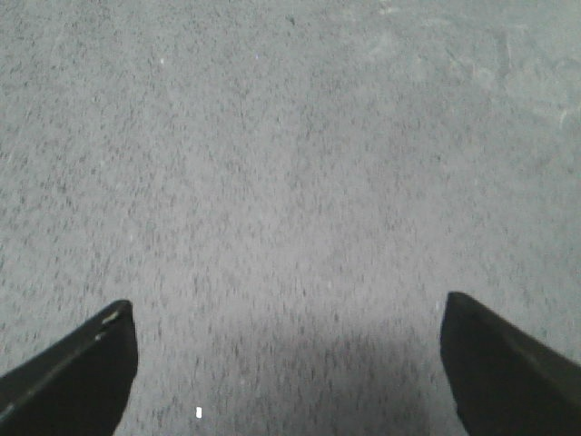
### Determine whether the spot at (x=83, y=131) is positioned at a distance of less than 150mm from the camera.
No

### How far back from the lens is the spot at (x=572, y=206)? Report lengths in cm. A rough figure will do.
38cm

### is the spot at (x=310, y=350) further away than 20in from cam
No

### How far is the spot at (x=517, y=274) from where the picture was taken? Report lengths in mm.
338mm

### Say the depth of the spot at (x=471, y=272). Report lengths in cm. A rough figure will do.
33cm

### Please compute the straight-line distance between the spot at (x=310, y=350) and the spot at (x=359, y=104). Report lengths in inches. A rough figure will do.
9in

